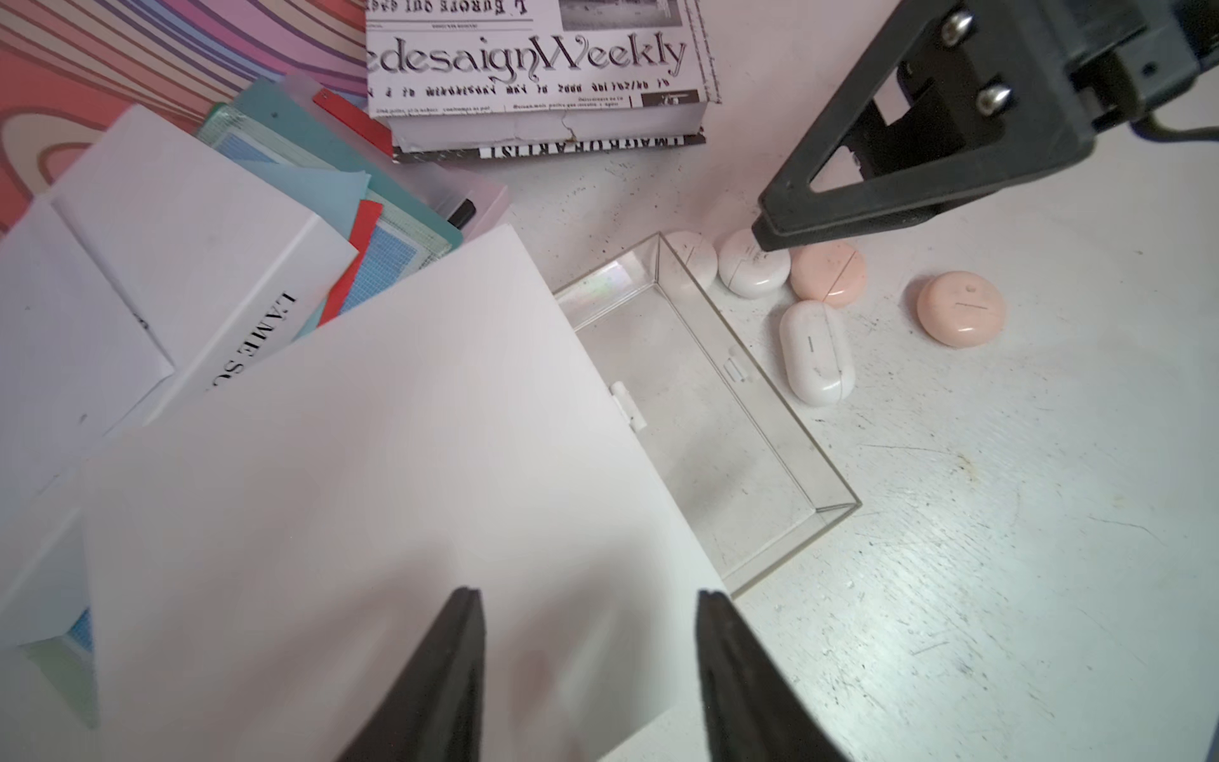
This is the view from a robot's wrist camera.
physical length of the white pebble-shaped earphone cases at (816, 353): 0.066 m
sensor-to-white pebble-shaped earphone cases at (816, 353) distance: 0.267 m
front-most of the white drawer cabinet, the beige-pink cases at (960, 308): The white drawer cabinet
